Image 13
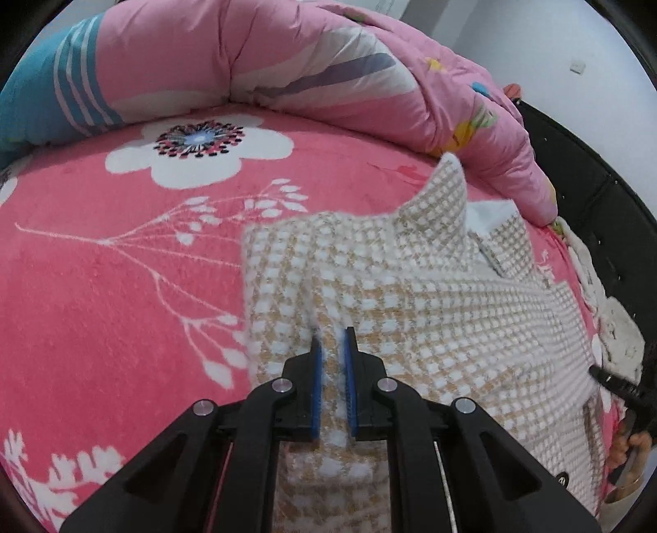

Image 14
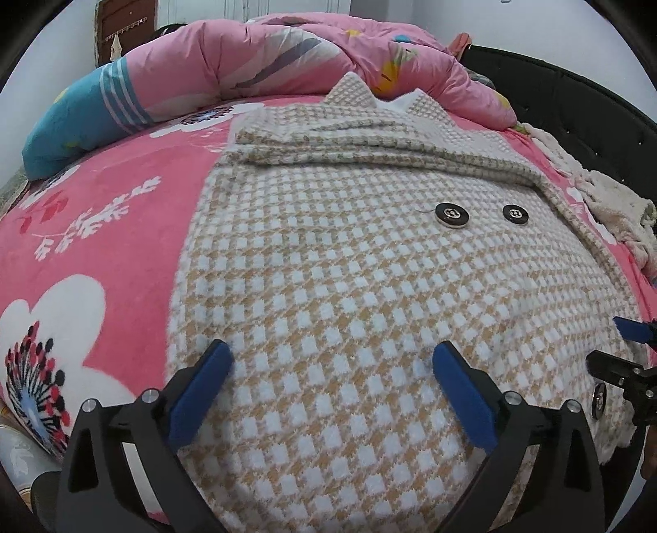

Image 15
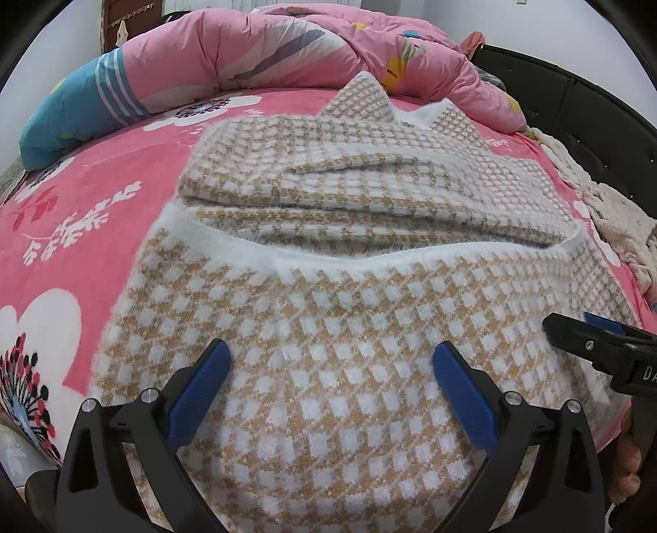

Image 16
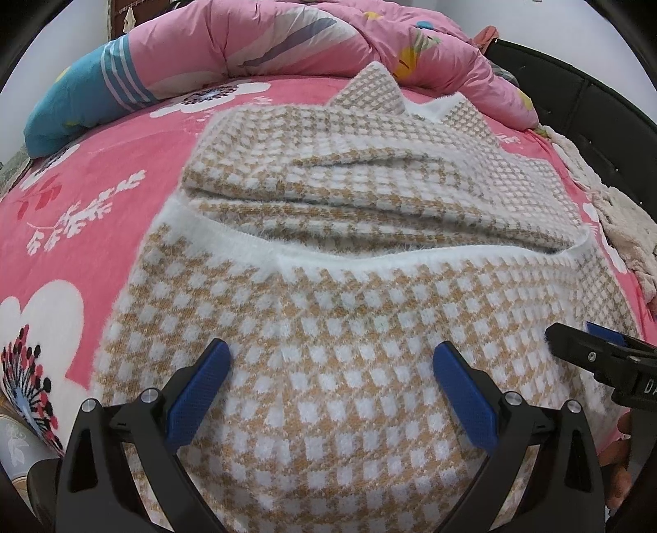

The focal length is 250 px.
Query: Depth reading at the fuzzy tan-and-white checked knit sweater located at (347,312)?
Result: The fuzzy tan-and-white checked knit sweater located at (347,312) sits about 4.4 inches away.
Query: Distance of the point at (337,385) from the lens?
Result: That's 3.8 inches.
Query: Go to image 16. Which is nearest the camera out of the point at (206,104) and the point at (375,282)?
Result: The point at (375,282) is nearer the lens.
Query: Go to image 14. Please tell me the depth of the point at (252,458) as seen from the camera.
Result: That's 2.8 inches.
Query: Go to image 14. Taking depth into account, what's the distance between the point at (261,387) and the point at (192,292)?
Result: About 2.2 inches apart.
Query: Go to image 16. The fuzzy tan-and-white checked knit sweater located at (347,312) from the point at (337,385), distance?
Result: They're about 1.3 inches apart.
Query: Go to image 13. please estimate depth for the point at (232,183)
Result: Its depth is about 6.1 inches.
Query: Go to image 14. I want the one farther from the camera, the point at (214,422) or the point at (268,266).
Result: My answer is the point at (268,266).
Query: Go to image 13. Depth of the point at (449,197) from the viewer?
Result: That's 6.0 inches.
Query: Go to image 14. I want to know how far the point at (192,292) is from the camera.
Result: The camera is 4.3 inches from the point at (192,292).
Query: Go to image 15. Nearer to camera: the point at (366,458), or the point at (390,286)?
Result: The point at (366,458) is closer.
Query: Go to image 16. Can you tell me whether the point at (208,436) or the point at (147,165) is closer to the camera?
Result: Going with the point at (208,436).
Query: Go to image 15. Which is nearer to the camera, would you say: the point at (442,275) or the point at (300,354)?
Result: That's the point at (300,354).
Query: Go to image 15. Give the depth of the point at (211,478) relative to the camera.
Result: It's 2.6 inches away.
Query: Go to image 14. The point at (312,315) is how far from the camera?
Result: The depth is 4.4 inches.
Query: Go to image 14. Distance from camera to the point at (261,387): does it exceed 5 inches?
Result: No.
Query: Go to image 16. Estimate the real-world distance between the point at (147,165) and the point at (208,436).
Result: It's about 10.8 inches.
